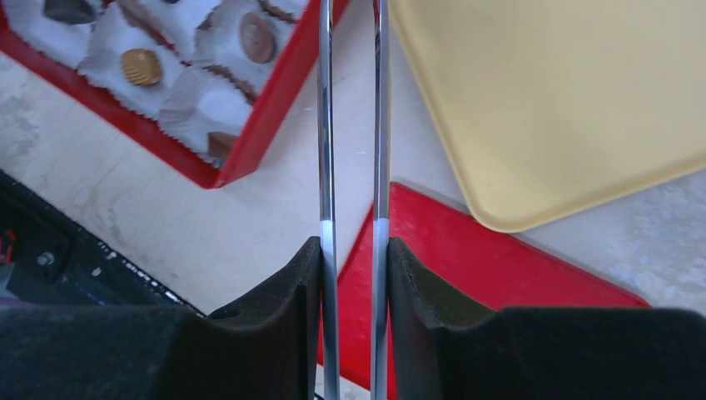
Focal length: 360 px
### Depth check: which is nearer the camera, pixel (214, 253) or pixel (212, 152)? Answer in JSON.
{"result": "pixel (212, 152)"}

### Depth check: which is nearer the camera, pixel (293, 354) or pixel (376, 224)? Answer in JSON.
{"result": "pixel (293, 354)"}

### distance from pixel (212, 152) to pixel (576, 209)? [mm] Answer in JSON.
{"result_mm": 292}

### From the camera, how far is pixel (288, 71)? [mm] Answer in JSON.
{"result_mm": 244}

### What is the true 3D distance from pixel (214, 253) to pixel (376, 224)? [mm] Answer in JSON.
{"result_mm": 270}

